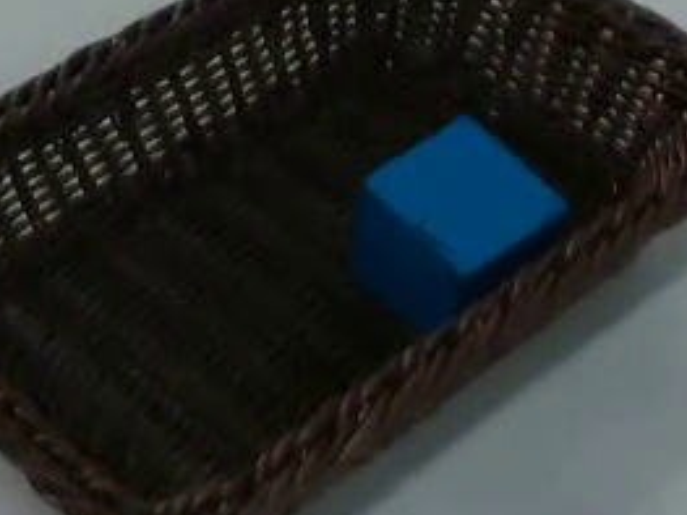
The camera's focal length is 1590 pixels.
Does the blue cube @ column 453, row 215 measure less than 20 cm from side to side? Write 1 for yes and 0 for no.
1

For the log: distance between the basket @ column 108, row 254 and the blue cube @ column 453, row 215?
The distance is about 13.5 cm.

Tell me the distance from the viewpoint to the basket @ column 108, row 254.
59.3 cm or so.

